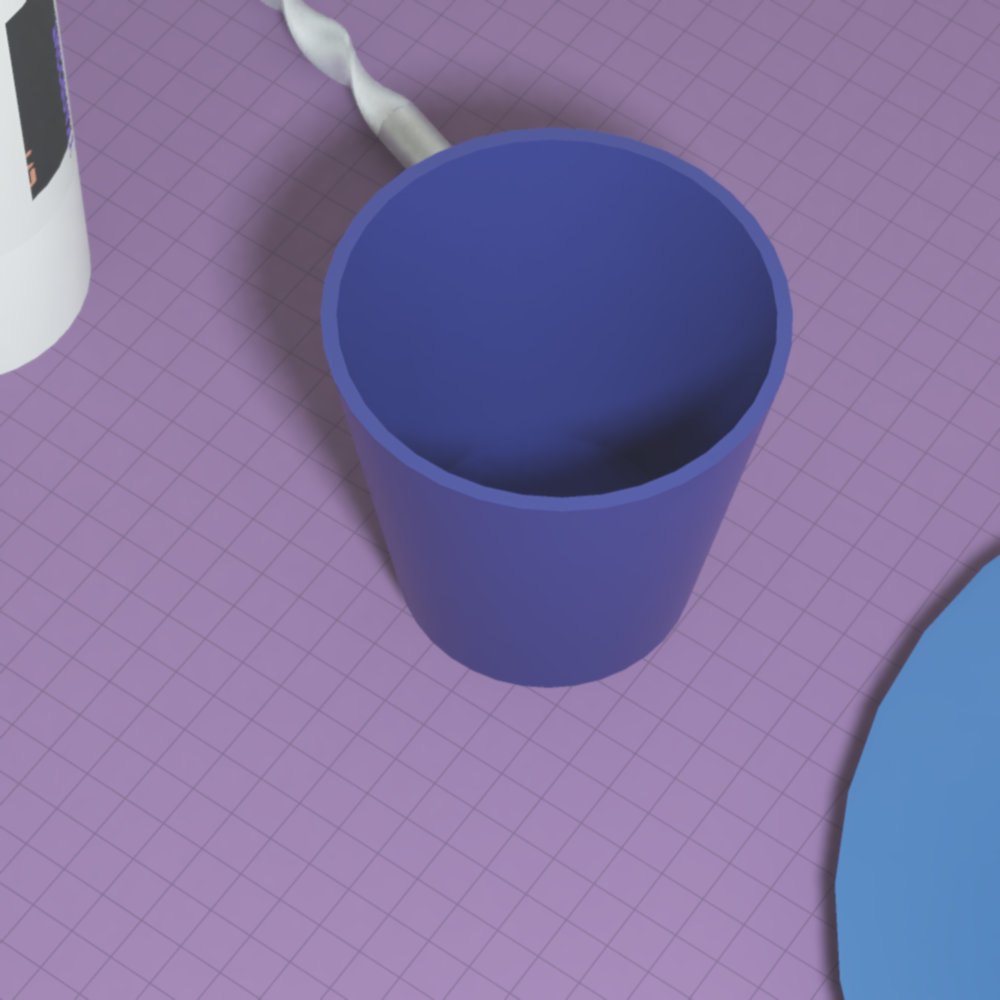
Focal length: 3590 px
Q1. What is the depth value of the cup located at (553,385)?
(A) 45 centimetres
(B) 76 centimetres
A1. (B)

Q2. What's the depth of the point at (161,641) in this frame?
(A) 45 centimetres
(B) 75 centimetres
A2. (B)

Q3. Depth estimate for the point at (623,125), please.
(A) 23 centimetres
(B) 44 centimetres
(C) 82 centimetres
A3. (C)

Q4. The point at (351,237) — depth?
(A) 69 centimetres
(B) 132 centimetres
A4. (A)

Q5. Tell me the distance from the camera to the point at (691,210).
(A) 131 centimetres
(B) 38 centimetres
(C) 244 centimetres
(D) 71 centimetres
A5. (D)

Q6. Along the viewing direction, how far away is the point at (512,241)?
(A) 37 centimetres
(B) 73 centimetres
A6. (B)

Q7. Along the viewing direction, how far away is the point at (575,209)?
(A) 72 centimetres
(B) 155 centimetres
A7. (A)

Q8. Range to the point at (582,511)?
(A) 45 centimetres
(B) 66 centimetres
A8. (B)

